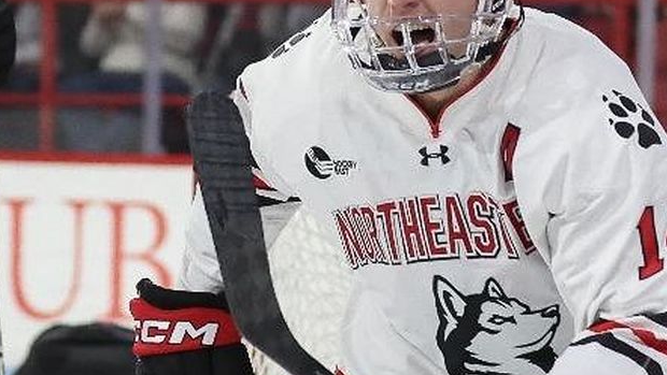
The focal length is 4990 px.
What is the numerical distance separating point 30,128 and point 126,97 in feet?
0.83

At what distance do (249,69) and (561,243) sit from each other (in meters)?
0.55

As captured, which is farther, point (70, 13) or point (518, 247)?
point (70, 13)

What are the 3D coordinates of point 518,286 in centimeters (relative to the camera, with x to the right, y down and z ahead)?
(16, 9, 435)

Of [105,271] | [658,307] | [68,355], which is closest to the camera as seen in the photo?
[658,307]

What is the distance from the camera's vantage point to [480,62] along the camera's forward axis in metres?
4.31

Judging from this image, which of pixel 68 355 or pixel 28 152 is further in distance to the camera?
pixel 28 152

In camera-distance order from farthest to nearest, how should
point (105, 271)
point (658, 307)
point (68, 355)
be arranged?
point (105, 271)
point (68, 355)
point (658, 307)

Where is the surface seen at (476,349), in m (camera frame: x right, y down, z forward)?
(0.13, 0.14, 4.42)

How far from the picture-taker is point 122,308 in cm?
1111

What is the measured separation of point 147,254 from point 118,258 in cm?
7

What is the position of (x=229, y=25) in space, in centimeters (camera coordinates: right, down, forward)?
(-27, -42, 1278)

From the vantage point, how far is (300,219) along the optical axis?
583 centimetres

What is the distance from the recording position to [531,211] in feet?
13.7

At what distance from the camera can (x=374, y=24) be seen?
4.28 metres

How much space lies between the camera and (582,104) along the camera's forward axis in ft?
13.7

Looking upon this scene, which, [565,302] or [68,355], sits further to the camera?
[68,355]

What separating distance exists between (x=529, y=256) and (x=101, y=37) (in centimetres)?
866

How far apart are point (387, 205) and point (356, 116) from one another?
0.09m

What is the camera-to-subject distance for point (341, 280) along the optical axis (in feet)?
19.0

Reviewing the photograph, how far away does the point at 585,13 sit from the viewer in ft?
39.3

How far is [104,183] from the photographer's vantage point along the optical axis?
37.3 feet

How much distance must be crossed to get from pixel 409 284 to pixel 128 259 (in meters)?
6.81
